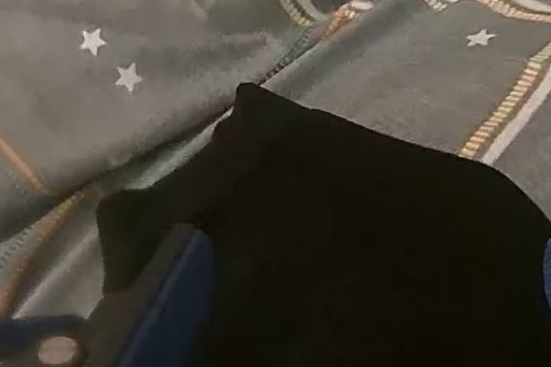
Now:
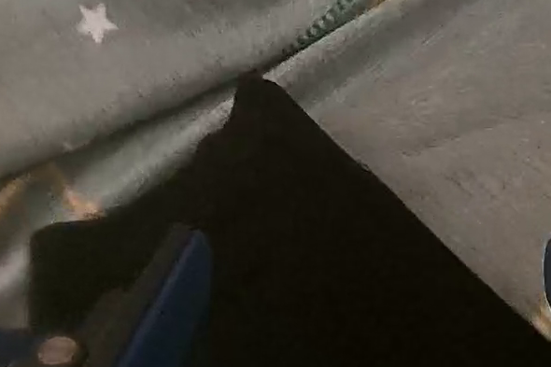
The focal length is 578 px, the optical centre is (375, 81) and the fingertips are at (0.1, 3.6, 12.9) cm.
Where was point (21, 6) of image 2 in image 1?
[70, 70]
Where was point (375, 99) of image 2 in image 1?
[325, 98]
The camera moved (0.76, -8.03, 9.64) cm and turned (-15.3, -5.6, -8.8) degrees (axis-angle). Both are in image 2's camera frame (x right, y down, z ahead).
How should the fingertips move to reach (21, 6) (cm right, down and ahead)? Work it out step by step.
Match in image 1: (70, 70)
Lens distortion: large, but it has little effect on this depth
Corrected for the turn = (70, 70) rotated by (15.3, 5.6, 8.8) degrees = (143, -128)
Parallax in y = -128 - 6 = -134 px
Pixels from centre = -128 - 81 = -209 px
Depth = (focal length * move down - pixels from centre * move ahead) / parallax = (578 * (-8.03) - (-209) * 9.64) / (-134) = (-4641.34 - (-2014.76)) / (-134) = -2626.58 / (-134) = 19.6 cm
Right of the camera: about -13.9 cm
Down from the camera: about -3.0 cm
Offset = (right, down, depth) - fingertips = (-13.9, -3.0, 19.6) - (0.1, 3.6, 12.9) = (-14.0, -6.6, 6.7) cm
Between the fingers? no
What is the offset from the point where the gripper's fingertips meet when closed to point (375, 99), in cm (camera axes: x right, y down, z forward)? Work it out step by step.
Match in image 1: (325, 98)
Lens distortion: small
Corrected for the turn = (325, 98) rotated by (15.3, 5.6, 8.8) degrees = (391, -62)
Parallax in y = -62 - 99 = -161 px
Pixels from centre = -62 - 81 = -143 px
Depth = (focal length * move down - pixels from centre * move ahead) / parallax = (578 * (-8.03) - (-143) * 9.64) / (-161) = (-4641.34 - (-1378.52)) / (-161) = -3262.82 / (-161) = 20.3 cm
Right of the camera = (x - centre x) * depth / focal length = (375 - 375) * 20.3 / 578 = 0.0 cm
Down from the camera = (y - centre y) * depth / focal length = (99 - 81) * 20.3 / 578 = 0.6 cm
Offset = (right, down, depth) - fingertips = (0.0, 0.6, 20.3) - (0.1, 3.6, 12.9) = (-0.1, -3.0, 7.4) cm
Between the fingers? no
